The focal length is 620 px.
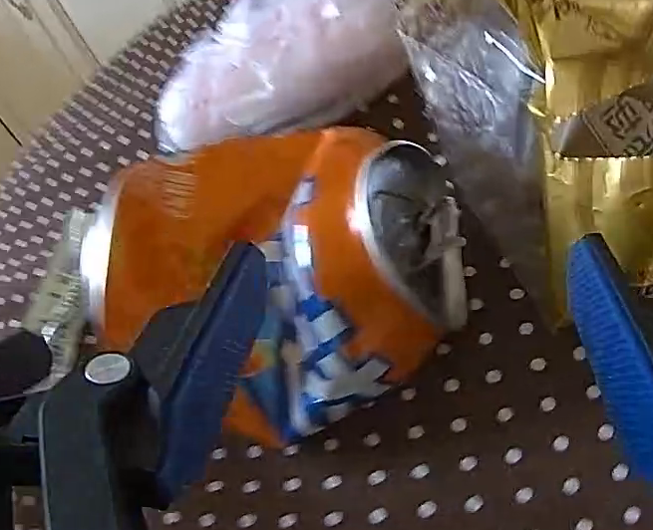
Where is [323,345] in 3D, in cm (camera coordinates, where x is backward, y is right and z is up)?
(-14.6, -0.1, -1.9)

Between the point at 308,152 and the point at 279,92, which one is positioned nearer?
the point at 308,152

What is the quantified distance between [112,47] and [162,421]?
1.065 metres

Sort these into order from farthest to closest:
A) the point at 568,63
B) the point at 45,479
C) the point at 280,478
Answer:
the point at 280,478 → the point at 568,63 → the point at 45,479

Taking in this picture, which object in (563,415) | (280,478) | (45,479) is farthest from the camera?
(280,478)

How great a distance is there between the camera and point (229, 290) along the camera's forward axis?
0.103 m

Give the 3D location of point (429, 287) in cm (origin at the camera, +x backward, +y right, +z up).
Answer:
(-15.4, 2.5, -0.6)

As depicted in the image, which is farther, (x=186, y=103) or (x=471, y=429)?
(x=186, y=103)

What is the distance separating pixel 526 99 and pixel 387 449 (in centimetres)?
9.7

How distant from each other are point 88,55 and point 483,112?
1070 mm

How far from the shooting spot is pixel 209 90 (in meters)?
0.224

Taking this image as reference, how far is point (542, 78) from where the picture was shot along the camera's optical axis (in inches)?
4.79

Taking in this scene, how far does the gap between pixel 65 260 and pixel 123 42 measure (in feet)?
2.818

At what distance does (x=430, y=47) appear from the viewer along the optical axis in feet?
0.497

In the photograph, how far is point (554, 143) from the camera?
0.401 ft

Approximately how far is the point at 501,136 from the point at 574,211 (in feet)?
0.089

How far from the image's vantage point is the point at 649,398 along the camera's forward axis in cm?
7.3

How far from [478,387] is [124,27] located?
970 mm

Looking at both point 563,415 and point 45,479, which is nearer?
point 45,479

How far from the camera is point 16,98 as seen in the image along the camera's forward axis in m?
1.252

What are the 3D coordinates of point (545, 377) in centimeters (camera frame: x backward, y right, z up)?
(-15.3, 5.5, -3.2)

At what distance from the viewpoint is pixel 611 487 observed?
0.430 feet

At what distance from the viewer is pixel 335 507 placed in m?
0.155
